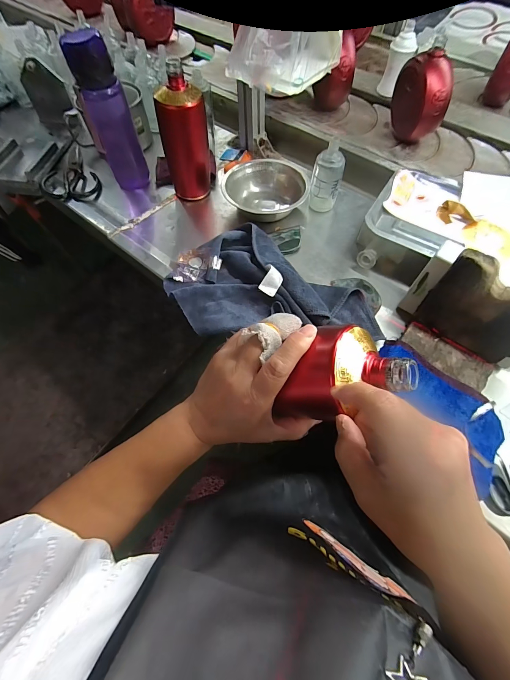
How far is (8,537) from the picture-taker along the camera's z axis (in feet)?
0.832

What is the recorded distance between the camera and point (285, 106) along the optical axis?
72.6 cm

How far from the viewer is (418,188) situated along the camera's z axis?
0.539 metres

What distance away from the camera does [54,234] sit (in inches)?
46.07

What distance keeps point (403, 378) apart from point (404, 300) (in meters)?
0.291

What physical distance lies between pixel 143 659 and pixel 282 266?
0.425 metres

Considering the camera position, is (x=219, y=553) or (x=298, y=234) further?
(x=298, y=234)

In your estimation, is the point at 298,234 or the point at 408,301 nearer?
the point at 408,301

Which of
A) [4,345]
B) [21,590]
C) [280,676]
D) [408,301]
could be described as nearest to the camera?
[280,676]

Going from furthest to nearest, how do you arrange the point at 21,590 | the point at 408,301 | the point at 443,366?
the point at 408,301
the point at 443,366
the point at 21,590

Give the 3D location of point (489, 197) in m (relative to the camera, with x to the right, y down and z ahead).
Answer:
(0.419, -0.254, 0.528)

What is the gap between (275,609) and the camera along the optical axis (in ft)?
0.573

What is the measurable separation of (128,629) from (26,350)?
1.219 metres

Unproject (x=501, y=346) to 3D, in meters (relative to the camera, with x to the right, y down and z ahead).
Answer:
(0.322, 0.009, 0.386)

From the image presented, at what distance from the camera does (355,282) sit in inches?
19.28

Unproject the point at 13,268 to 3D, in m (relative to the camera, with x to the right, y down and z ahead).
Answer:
(-1.050, -0.310, 1.286)

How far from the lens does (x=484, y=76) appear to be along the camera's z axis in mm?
743

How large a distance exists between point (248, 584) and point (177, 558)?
50 mm

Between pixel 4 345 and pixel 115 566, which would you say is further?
pixel 4 345

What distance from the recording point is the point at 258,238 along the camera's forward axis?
0.510 m

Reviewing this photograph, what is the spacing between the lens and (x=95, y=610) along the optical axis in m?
0.164

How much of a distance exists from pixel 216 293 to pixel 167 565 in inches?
13.96

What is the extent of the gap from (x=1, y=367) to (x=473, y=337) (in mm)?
1366
